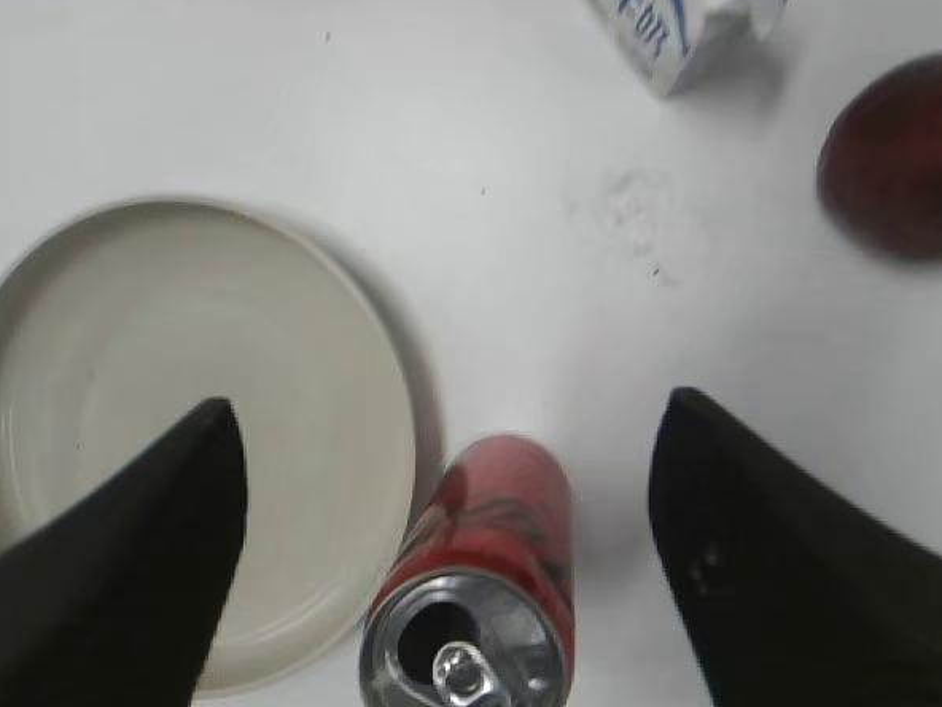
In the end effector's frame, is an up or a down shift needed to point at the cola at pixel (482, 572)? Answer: down
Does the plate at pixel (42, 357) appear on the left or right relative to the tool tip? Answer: left
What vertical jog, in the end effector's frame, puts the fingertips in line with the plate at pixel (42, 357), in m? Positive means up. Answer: -0.097
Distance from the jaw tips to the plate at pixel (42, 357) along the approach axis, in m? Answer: 0.214
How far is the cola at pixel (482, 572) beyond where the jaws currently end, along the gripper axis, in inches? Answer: 1.8
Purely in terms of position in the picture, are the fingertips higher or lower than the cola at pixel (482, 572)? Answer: higher
